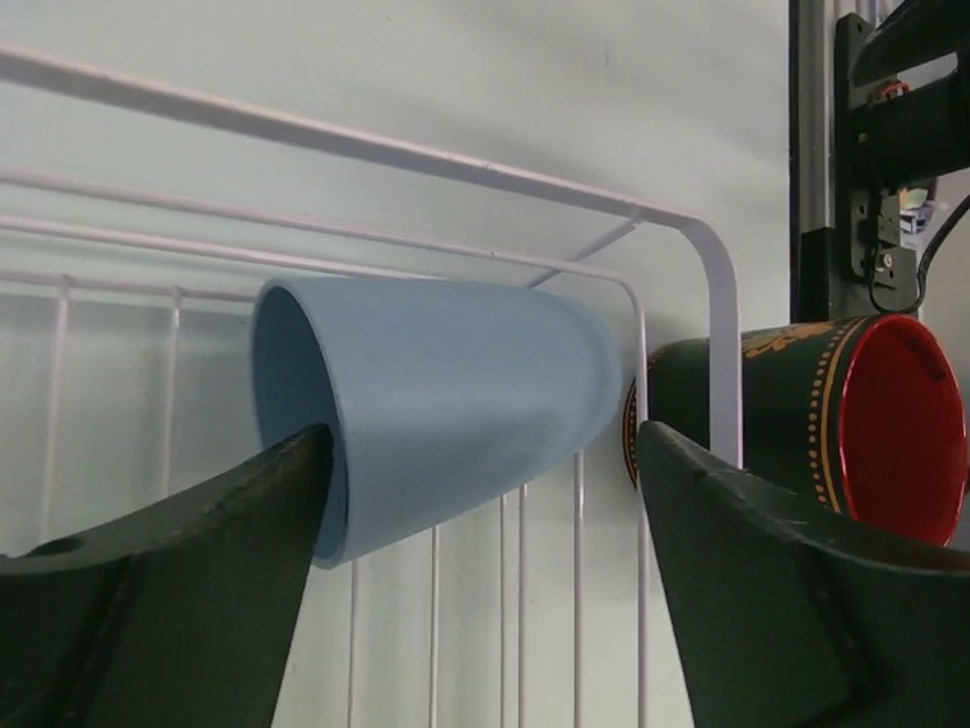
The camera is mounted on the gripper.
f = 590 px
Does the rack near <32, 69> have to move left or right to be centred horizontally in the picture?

Right

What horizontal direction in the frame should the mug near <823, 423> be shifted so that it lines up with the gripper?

Left

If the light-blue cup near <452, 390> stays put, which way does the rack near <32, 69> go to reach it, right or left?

Right

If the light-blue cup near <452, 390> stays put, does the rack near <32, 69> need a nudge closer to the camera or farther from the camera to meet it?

Farther

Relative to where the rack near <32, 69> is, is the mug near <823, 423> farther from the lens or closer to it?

Farther

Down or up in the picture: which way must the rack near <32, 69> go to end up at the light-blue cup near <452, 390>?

Down

